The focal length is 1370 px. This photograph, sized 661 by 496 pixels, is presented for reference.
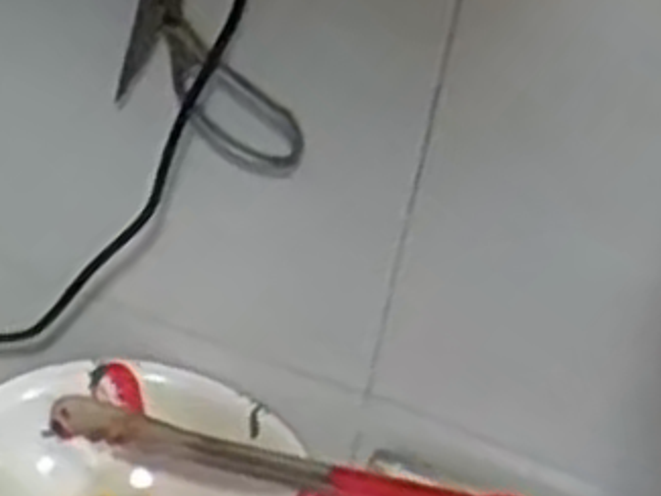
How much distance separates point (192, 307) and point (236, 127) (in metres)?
0.141

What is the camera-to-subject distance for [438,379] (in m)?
0.845

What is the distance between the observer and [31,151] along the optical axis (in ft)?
2.815

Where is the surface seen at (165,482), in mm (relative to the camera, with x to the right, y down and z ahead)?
(-104, 148, 873)

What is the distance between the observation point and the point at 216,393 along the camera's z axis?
87.8 cm

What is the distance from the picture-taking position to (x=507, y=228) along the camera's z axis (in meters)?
0.831

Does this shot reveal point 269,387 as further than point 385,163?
Yes

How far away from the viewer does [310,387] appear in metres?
0.880

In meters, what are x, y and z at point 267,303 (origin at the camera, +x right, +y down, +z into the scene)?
(-0.039, 0.035, 0.858)

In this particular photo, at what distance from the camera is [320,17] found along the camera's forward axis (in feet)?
2.463

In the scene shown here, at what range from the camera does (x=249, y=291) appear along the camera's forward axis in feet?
2.816

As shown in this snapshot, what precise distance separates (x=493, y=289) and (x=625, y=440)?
113 millimetres

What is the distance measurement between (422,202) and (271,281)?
0.349 feet

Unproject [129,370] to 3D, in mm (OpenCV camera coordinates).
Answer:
(-130, 80, 889)

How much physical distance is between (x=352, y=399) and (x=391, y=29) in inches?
9.57

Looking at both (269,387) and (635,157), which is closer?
(635,157)

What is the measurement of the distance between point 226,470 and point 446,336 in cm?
15.4

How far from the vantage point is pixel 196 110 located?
794mm

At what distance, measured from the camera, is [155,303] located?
0.885m

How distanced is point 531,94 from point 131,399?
314 millimetres
